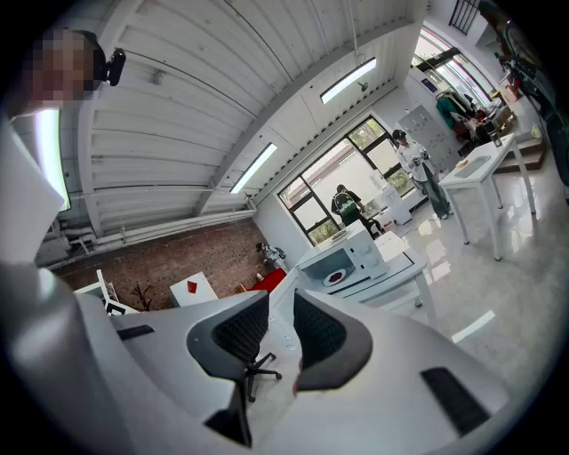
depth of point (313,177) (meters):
3.800
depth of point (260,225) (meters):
4.517
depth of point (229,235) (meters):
3.499
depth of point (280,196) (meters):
4.370
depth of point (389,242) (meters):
0.806
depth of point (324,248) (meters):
0.762
